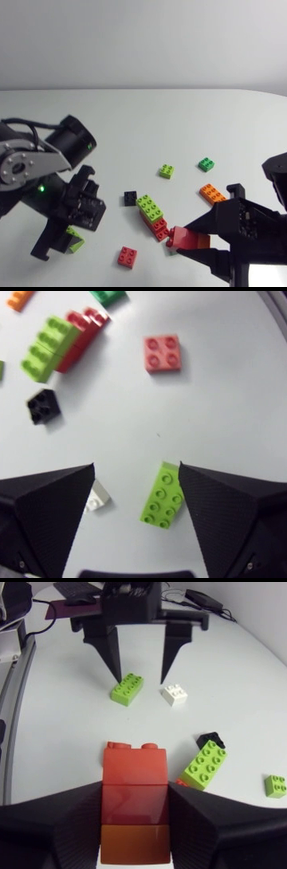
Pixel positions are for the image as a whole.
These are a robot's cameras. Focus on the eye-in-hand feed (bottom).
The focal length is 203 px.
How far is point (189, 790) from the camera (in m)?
0.084
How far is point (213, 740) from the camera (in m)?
0.290
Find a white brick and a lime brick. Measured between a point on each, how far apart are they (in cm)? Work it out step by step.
White brick: pixel (174, 694), depth ~ 33.5 cm
Lime brick: pixel (126, 688), depth ~ 32.9 cm
Offset in the image plane ~ 8.0 cm
Depth offset = 33.5 - 32.9 = 0.6 cm
Total distance = sqrt(offset in the image plane**2 + depth offset**2) = sqrt(8.0**2 + 0.6**2) = 8.0 cm
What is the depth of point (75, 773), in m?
0.245
